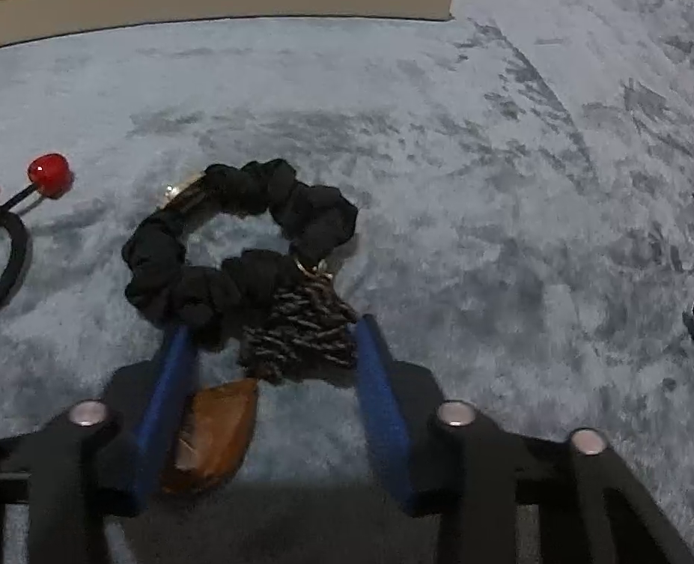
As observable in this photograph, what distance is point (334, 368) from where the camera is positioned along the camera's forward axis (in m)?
0.132

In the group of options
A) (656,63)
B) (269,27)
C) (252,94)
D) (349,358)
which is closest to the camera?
(349,358)

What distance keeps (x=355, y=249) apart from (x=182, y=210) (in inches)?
2.31

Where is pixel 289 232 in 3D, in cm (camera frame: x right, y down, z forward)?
(-1.9, -1.6, 14.9)

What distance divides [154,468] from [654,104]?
345 millimetres

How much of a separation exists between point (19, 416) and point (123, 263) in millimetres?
60

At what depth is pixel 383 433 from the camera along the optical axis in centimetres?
8.9

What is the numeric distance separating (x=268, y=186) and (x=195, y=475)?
0.092m

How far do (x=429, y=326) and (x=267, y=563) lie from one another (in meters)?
0.085

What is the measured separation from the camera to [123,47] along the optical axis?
0.674ft

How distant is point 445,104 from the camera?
0.214 metres

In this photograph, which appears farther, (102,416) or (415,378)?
(415,378)

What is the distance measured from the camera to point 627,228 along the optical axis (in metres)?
0.188

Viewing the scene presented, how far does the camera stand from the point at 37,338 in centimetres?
11.6

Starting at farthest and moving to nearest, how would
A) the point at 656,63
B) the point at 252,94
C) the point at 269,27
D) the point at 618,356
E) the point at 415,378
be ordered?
1. the point at 656,63
2. the point at 269,27
3. the point at 252,94
4. the point at 618,356
5. the point at 415,378

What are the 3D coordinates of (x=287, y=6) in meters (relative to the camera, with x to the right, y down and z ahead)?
(-0.031, -0.165, 0.241)

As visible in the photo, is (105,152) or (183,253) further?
(105,152)

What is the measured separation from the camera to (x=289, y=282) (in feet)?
0.418

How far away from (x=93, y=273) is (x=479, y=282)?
12.9 cm

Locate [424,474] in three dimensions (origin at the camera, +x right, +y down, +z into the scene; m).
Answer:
(0.014, 0.033, 0.074)

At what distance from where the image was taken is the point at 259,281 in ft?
0.405

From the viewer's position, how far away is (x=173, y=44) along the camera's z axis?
211 mm

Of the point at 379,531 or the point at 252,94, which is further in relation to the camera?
the point at 252,94
